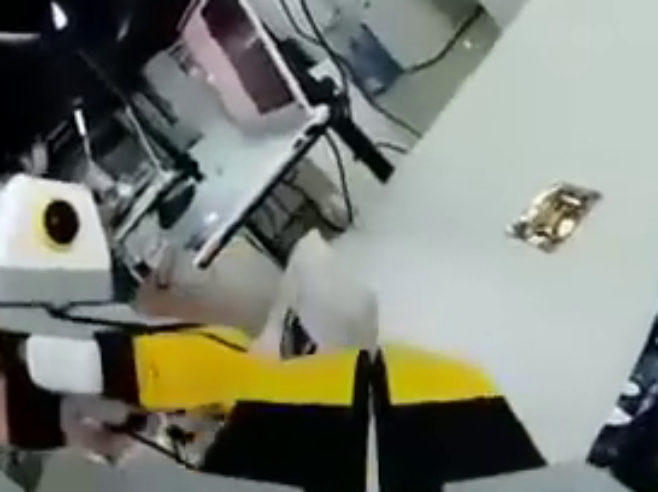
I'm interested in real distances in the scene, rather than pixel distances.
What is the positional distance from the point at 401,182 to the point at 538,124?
21.5cm

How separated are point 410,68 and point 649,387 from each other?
3917 mm

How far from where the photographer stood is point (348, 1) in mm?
3806

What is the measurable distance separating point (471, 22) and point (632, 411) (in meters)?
3.967

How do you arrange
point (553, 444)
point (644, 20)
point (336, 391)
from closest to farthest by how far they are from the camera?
point (336, 391), point (553, 444), point (644, 20)

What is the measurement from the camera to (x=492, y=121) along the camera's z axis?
0.586 metres

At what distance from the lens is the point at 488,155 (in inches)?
21.30

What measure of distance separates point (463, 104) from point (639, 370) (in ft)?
1.754

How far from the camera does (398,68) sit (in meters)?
3.952

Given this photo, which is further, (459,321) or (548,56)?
(548,56)

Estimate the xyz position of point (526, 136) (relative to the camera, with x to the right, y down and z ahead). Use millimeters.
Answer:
(210, -111, 502)

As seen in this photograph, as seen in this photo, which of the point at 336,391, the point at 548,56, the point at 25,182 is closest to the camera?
the point at 336,391

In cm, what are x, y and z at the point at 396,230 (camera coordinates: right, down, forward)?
(7.7, -1.7, 58.0)

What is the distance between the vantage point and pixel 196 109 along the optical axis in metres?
4.816

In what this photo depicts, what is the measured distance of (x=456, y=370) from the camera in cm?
10.3

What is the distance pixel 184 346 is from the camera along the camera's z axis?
0.167 m

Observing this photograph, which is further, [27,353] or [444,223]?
[444,223]

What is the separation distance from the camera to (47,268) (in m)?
0.222

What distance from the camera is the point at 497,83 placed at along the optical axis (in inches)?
25.83

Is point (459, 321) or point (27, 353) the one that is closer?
point (27, 353)

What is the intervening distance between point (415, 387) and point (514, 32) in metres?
0.806

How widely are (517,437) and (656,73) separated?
0.457m

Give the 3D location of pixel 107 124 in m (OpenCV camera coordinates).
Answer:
(-2.040, -1.009, 4.228)
